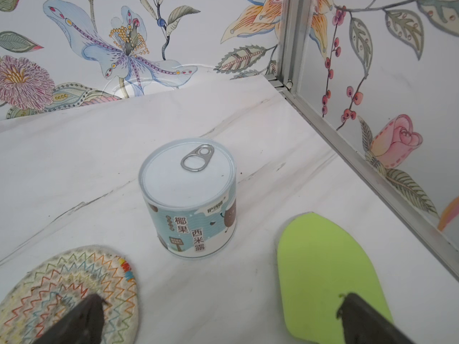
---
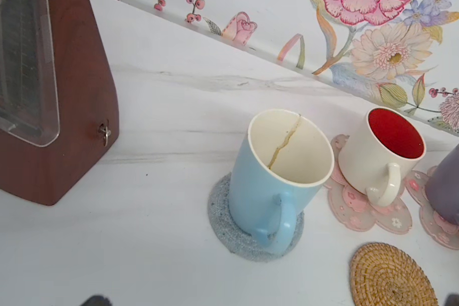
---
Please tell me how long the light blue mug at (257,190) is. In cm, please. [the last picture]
Looks like 12.0 cm.
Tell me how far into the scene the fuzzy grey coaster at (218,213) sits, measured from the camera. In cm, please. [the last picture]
Looks like 34.9 cm.
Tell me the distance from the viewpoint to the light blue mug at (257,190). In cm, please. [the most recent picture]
Around 29.1 cm.
